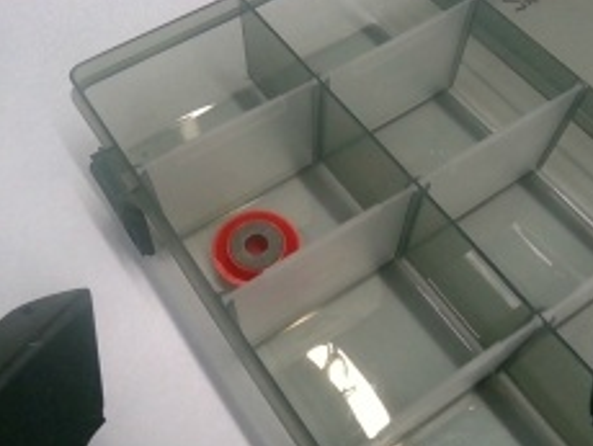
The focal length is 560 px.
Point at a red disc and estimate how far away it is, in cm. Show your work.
Position in the image: (259, 238)
Edge pixels: (214, 266), (285, 219)
Size in pixels = √((285 − 214)² + (266 − 219)²) = 85 px
Actual size ≈ 2.8 cm
Distance = focal length × actual size ÷ size in pixels = 560 × 2.8 ÷ 85 = 18.4 cm
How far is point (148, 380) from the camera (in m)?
0.176
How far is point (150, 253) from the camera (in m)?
0.188
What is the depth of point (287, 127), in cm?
18.0
